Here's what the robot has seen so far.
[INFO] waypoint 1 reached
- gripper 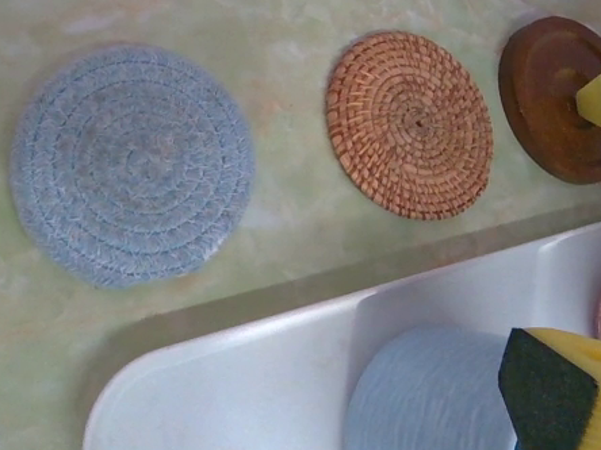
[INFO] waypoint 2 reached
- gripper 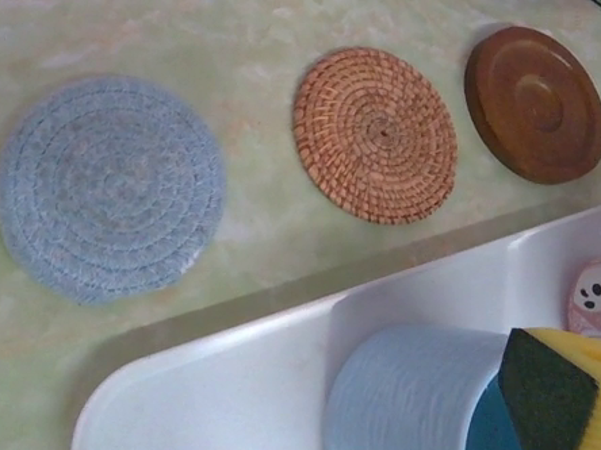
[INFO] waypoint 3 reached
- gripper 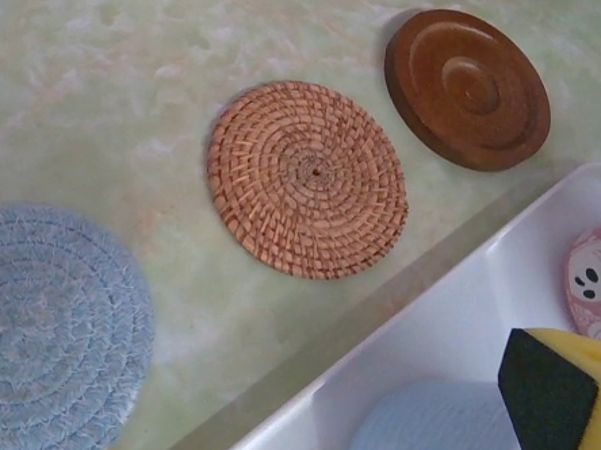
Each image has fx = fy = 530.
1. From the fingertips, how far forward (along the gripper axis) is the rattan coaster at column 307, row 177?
16.0 centimetres.
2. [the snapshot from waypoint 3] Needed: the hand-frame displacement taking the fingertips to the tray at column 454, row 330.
Right: 10.2 centimetres, down: 12.7 centimetres, forward: 11.5 centimetres.
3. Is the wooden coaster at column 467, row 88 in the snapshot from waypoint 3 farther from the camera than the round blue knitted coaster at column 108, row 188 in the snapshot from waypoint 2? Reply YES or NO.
YES.
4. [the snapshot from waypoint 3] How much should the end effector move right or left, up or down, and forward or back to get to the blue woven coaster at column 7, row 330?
Left: 8.9 centimetres, down: 8.4 centimetres, forward: 7.2 centimetres.
